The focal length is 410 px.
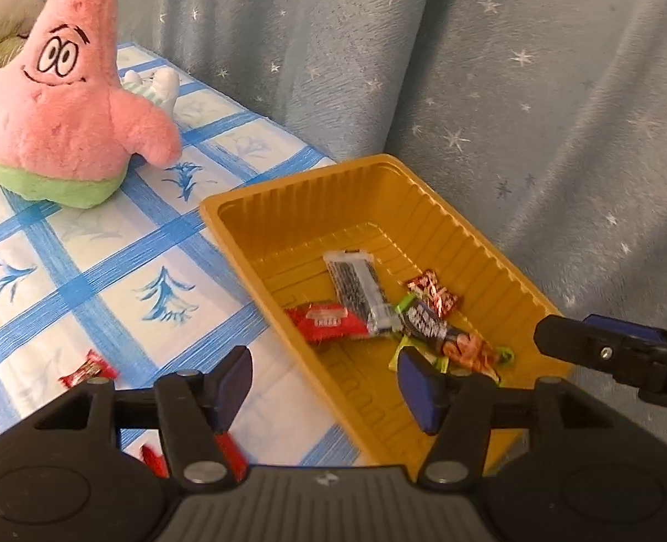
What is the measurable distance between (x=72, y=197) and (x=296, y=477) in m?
0.356

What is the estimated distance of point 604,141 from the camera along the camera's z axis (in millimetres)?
328

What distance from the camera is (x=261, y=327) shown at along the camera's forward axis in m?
0.318

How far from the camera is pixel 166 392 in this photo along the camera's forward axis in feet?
0.287

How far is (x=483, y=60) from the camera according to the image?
394mm

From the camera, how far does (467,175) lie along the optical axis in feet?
1.617

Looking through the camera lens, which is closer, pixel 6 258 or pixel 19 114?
pixel 19 114

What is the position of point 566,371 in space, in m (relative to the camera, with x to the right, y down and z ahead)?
(0.180, 0.079, 0.273)

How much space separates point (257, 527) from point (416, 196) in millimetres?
368

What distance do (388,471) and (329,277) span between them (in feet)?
1.012

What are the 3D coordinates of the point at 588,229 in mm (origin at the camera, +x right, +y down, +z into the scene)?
(282, -43, 388)

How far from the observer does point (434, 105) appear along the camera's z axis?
18.06 inches

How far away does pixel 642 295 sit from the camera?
1.372 ft

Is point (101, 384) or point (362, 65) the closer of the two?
point (101, 384)

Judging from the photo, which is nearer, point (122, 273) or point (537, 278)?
point (122, 273)

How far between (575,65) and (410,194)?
0.223 metres

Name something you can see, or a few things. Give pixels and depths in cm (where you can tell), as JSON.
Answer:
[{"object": "pink plush", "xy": [66, 108], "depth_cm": 26.1}, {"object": "clear black-speckled pack", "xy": [356, 285]}, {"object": "bench", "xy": [34, 264], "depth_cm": 29.5}, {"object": "red pack", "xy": [329, 321], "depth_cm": 28.5}, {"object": "tray", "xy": [453, 231], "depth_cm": 36.6}, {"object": "small red-white candy", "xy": [432, 291], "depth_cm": 36.5}]

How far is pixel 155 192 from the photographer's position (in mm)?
387
